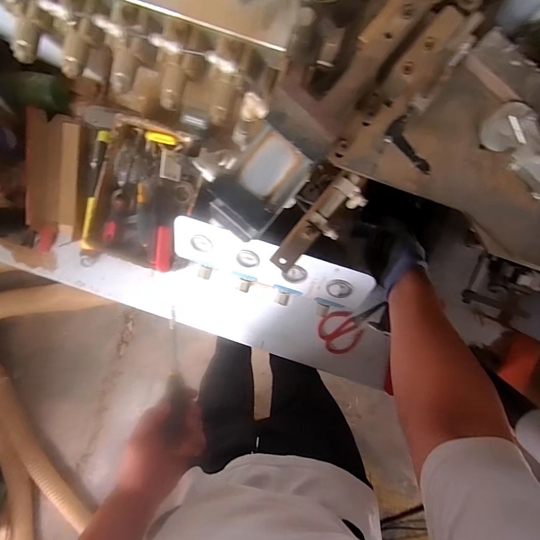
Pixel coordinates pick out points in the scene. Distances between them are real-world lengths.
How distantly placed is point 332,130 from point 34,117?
2.339ft

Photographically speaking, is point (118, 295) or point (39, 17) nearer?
point (39, 17)

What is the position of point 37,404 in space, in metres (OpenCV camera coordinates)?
(-1.107, 0.640, 1.588)

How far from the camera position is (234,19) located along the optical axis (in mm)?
418

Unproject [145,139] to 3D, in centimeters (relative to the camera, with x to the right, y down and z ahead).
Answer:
(-26.6, -27.9, 71.3)

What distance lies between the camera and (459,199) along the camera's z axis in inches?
16.81

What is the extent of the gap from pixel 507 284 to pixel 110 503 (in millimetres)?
671

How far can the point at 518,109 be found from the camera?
0.355 metres

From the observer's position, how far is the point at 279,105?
13.45 inches

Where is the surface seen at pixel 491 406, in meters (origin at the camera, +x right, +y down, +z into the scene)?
(0.231, 0.143, 0.349)

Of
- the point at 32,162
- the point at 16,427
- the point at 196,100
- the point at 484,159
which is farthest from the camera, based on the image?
the point at 16,427

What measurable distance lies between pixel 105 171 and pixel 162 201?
0.412 feet

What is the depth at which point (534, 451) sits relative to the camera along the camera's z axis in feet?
1.751

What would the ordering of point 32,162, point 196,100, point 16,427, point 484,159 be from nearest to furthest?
point 484,159 < point 196,100 < point 32,162 < point 16,427

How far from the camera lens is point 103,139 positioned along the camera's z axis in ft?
2.365

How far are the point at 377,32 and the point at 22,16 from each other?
18.33 inches

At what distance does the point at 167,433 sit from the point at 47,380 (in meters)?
1.448

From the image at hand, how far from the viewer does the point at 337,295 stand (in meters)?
0.629

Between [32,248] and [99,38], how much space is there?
0.552 meters

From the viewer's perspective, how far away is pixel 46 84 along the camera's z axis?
68.9 centimetres

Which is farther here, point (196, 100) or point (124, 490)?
point (196, 100)

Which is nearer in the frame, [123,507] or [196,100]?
[123,507]

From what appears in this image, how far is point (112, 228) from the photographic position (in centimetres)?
70.9
